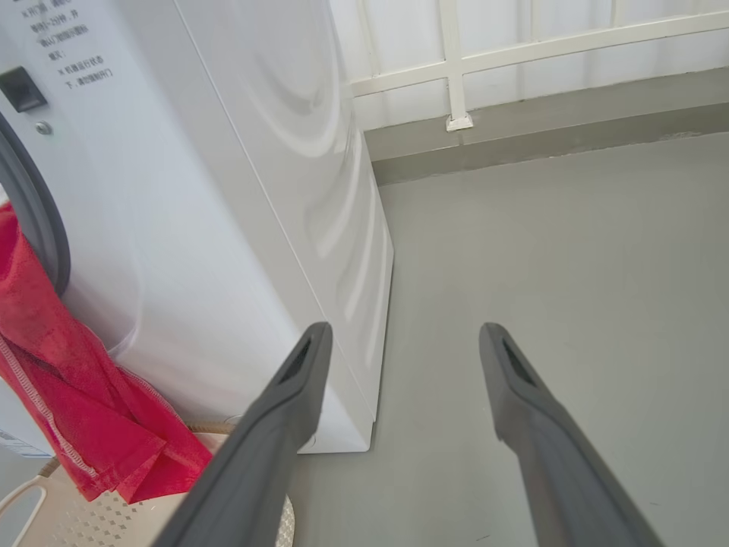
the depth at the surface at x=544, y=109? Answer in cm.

91.1

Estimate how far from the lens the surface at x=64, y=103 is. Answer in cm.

19.9

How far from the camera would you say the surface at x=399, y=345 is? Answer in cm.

57.8

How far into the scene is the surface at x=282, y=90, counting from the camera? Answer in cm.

31.9

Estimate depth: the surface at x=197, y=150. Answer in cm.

21.3

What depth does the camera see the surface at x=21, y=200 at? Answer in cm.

26.6

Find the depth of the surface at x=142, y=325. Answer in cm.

32.0

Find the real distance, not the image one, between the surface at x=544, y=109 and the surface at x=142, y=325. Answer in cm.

98.5

